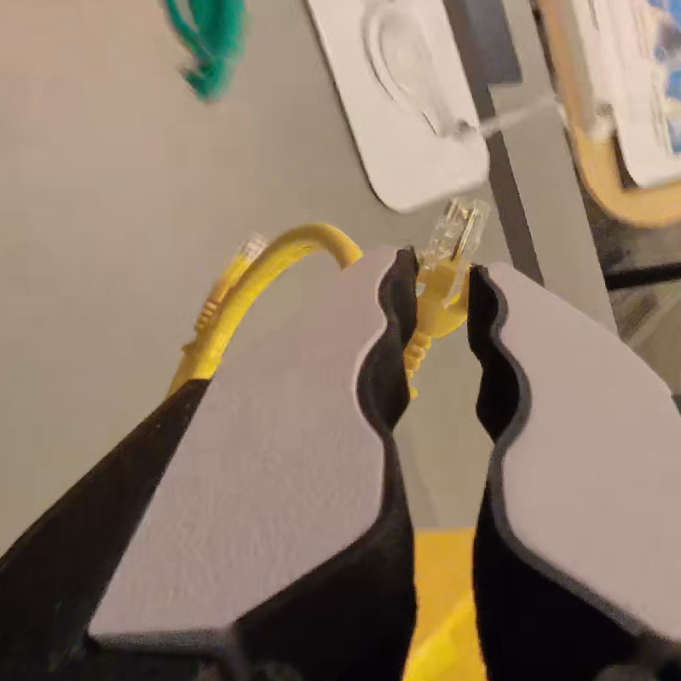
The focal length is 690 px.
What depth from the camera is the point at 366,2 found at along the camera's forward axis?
51.8 cm

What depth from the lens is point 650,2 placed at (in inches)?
15.49

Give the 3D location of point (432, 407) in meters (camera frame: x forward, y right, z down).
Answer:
(0.522, 0.074, 0.050)

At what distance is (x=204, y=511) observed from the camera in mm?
78

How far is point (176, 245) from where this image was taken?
0.390 m

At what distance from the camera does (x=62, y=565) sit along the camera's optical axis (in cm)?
7.4

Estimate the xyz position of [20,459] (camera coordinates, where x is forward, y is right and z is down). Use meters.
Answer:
(0.327, -0.135, 0.051)

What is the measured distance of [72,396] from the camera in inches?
13.60

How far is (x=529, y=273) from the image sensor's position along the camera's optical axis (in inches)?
25.50

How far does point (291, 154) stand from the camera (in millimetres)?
454

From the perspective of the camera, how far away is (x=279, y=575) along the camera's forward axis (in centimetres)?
7.0
